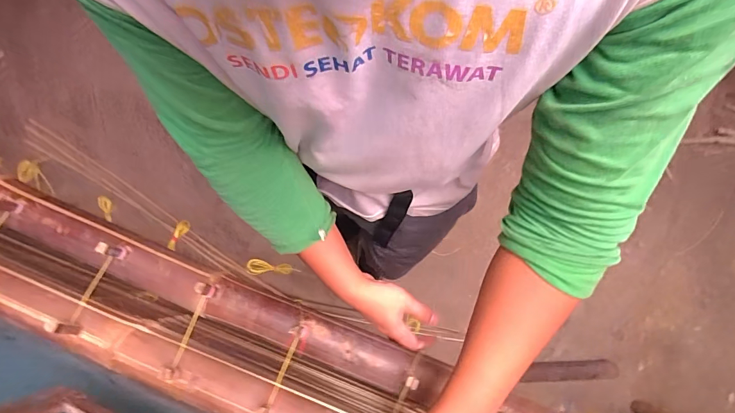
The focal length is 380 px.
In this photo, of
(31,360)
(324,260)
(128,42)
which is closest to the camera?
(128,42)

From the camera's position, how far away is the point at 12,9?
1.74 meters

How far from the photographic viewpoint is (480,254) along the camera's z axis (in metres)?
1.49

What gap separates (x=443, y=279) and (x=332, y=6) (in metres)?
1.38

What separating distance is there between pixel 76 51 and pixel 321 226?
77.58 inches

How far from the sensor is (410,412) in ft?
1.72

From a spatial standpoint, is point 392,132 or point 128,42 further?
point 392,132

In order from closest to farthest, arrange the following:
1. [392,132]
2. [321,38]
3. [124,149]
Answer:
[321,38] → [392,132] → [124,149]

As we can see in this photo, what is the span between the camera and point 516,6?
0.22 m

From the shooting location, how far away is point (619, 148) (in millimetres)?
281

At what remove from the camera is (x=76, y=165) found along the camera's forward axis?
1561 millimetres

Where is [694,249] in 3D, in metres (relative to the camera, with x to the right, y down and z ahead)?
(1.322, 0.172, 1.547)

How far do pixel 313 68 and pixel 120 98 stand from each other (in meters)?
1.83

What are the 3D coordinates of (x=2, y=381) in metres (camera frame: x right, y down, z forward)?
(-0.956, 0.457, 1.001)

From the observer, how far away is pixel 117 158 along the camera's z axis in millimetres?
1590

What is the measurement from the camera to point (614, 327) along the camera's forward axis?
1.52 meters

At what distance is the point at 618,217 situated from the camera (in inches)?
13.11

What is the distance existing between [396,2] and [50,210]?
632mm

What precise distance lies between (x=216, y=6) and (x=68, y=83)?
199.4cm

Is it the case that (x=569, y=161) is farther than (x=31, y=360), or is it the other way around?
(x=31, y=360)

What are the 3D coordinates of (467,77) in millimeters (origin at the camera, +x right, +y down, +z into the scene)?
(70, -90, 267)

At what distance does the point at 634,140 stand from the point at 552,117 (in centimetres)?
5.7

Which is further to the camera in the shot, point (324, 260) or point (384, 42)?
point (324, 260)
